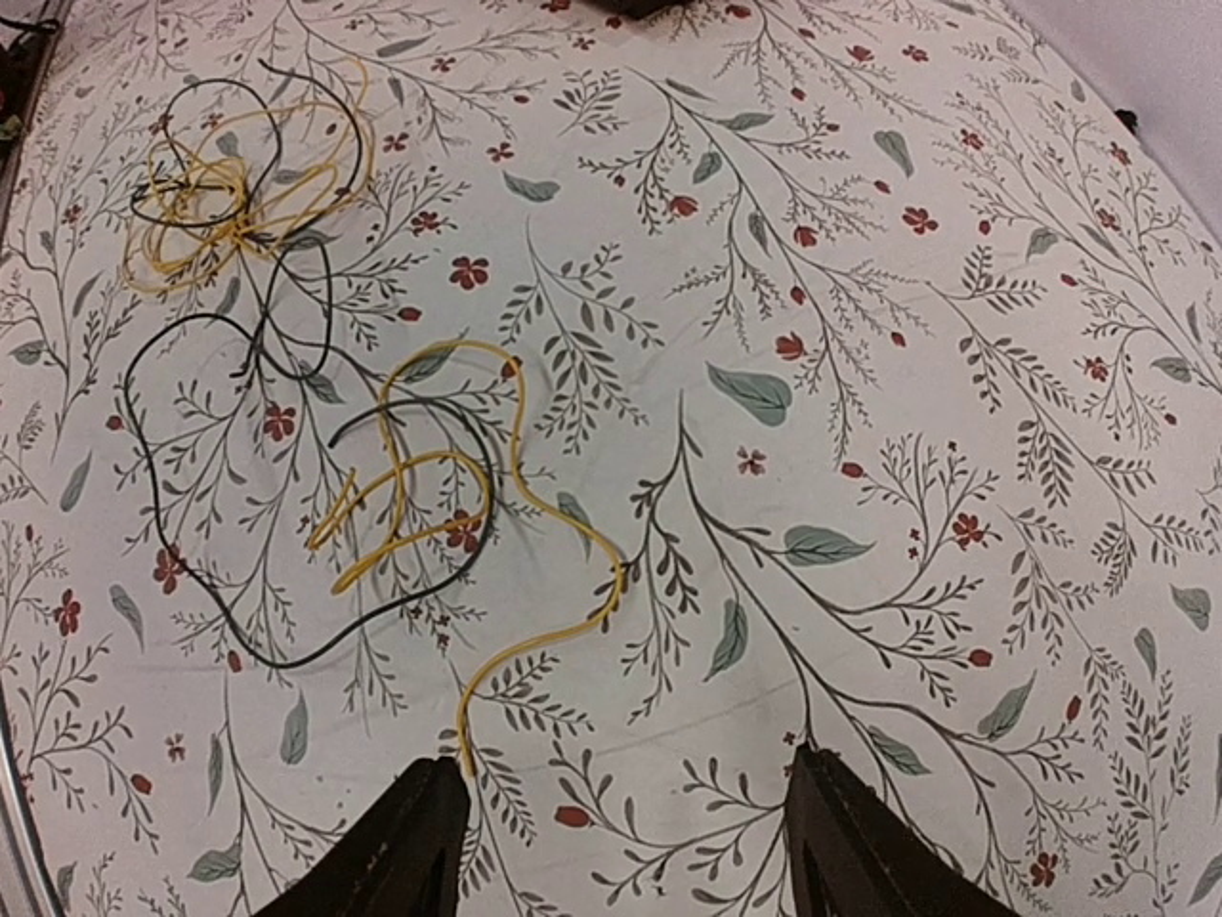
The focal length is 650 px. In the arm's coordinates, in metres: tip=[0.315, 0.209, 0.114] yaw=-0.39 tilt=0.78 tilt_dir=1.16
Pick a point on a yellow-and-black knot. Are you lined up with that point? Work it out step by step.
Yellow-and-black knot: pixel (230, 193)
Going straight down, the gripper lands at: (616, 730)
Error right in the picture ≈ -0.189 m
Error up in the picture ≈ 0.235 m
Picture right, in the arm's axes = (cos(yaw), sin(yaw)) = (cos(-0.39), sin(-0.39)) = (0.925, -0.380)
Picture up, in the arm's axes = (-sin(yaw), cos(yaw)) = (0.380, 0.925)
Move = error right × picture right + error up × picture up = -0.189 × (0.925, -0.380) + 0.235 × (0.380, 0.925) = (-0.086, 0.289) m
Goal = tip + move = (0.315, 0.209) + (-0.086, 0.289) = (0.229, 0.498) m
Distance to move = √((-0.086)² + 0.289²) = 0.302 m
Lined up (within 0.02 m)? 0.302 ≥ 0.02, so no
